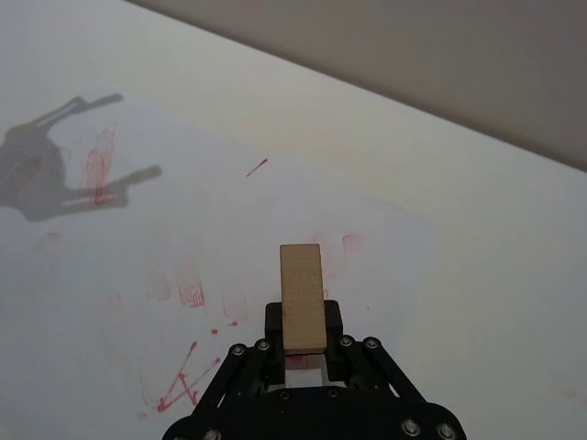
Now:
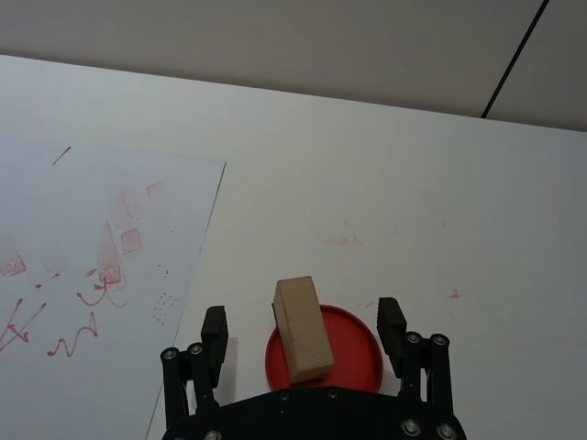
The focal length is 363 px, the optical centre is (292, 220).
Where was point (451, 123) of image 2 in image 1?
out of view
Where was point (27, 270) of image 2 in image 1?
[205, 306]
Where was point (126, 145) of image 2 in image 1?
[325, 173]
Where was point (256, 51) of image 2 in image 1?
[502, 85]
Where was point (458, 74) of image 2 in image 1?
out of view
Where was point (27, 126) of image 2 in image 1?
[225, 125]
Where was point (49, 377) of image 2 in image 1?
out of view
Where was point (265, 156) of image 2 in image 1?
[493, 230]
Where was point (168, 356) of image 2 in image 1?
on the gripper
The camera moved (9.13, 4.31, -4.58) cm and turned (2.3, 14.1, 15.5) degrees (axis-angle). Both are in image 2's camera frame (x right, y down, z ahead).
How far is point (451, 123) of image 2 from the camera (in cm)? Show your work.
Same point in image 1: out of view, so can't triangulate
Depth by eye ≈ 33.6 cm
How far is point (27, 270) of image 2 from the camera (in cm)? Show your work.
Same point in image 1: (205, 306)
Lens distortion: small
With the camera's turn undone = (205, 306) rotated by (-2.3, -14.1, -15.5) degrees = (134, 365)
Disparity in x = 134 − 27 = 107 px
Pixels from centre = 134 − 292 = -158 px
Depth = (focal length × move right − pixels from centre × move ahead) / disparity = (363 × 9.13 − (-158) × (-4.58)) / 107 = (3314.19 − 723.64) / 107 = 2590.55 / 107 = 24.2 cm
